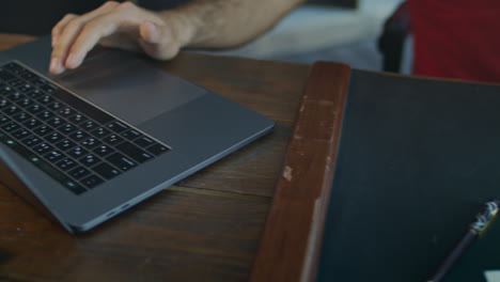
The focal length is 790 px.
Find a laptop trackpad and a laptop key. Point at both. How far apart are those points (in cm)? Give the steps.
Laptop trackpad: at (128, 87), depth ≈ 85.9 cm
Laptop key: at (134, 152), depth ≈ 74.0 cm
Gap in the image plane ≈ 7.3 cm
Depth gap = 85.9 − 74.0 = 11.9 cm
Distance = √(gap in the image plane² + depth gap²) = √(7.3² + 11.9²) = 14.0 cm
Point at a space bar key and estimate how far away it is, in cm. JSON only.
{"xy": [83, 106], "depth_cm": 81.4}
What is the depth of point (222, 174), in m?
0.749
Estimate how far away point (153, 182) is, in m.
0.712
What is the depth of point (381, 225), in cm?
73.2
